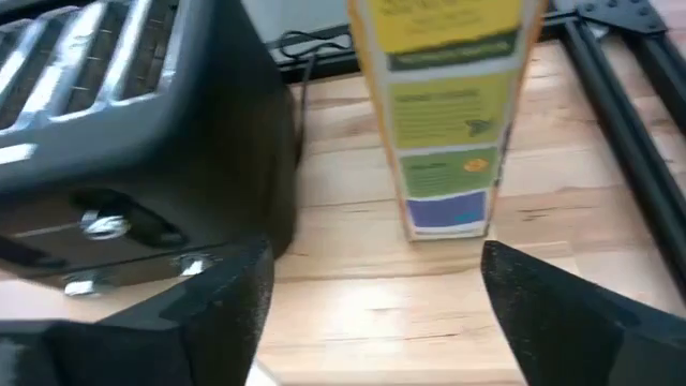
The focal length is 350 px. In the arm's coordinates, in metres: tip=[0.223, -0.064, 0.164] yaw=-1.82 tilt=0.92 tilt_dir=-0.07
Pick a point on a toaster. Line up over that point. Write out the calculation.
Toaster: pixel (140, 129)
Going straight down, the gripper lands at: (415, 342)
Error right in the image: about -0.140 m
Error up in the image: about 0.099 m
Image right, in the arm's axes = (cos(yaw), sin(yaw)) = (cos(-1.82), sin(-1.82)) = (-0.247, -0.969)
Image up, in the arm's axes = (-sin(yaw), cos(yaw)) = (0.969, -0.247)
Move = error right * image right + error up * image up = -0.140 * (-0.247, -0.969) + 0.099 * (0.969, -0.247) = (0.131, 0.111) m
Goal = tip + move = (0.223, -0.064) + (0.131, 0.111) = (0.354, 0.047) m
Length of the move = sqrt(0.131^2 + 0.111^2) = 0.172 m
Lined up to begin with (within 0.02 m)? 0.172 >= 0.02, so no
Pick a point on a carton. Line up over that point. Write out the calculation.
Carton: pixel (445, 119)
Going straight down, the gripper lands at: (415, 342)
Error right in the image: about 0.033 m
Error up in the image: about 0.081 m
Image right, in the arm's axes = (cos(yaw), sin(yaw)) = (cos(-1.82), sin(-1.82)) = (-0.247, -0.969)
Image up, in the arm's axes = (-sin(yaw), cos(yaw)) = (0.969, -0.247)
Move = error right * image right + error up * image up = 0.033 * (-0.247, -0.969) + 0.081 * (0.969, -0.247) = (0.070, -0.052) m
Goal = tip + move = (0.223, -0.064) + (0.070, -0.052) = (0.293, -0.116) m
Length of the move = sqrt(0.070^2 + (-0.052)^2) = 0.087 m
Lined up to begin with (within 0.02 m)? 0.087 >= 0.02, so no
